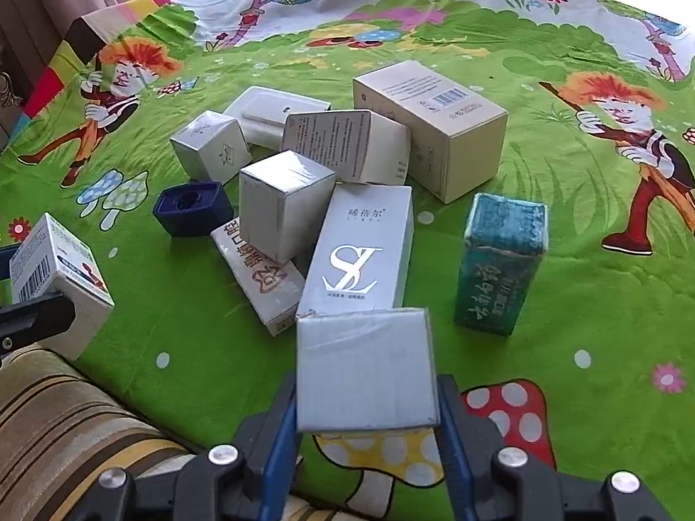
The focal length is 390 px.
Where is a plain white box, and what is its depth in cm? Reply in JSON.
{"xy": [365, 368], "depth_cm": 10.4}
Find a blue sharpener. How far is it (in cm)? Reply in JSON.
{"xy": [191, 209], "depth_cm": 22.6}
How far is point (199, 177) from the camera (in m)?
0.27
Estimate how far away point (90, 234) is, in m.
0.26
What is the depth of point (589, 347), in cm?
17.4
